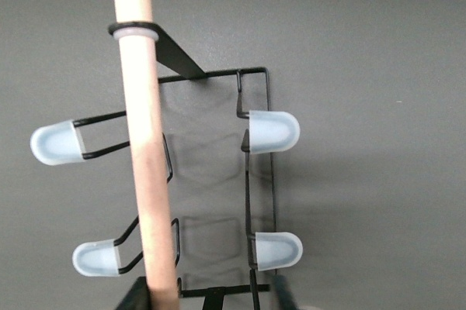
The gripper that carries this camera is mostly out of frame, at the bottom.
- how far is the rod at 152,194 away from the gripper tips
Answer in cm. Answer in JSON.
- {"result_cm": 7.4}
